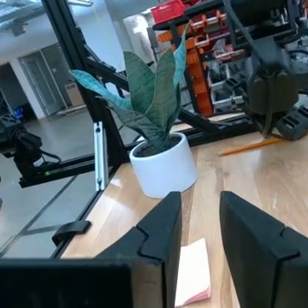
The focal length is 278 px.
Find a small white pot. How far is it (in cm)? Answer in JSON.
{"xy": [163, 167], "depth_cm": 41.6}
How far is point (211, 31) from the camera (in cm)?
204.1
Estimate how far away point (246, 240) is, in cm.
7.6
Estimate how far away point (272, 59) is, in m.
0.311
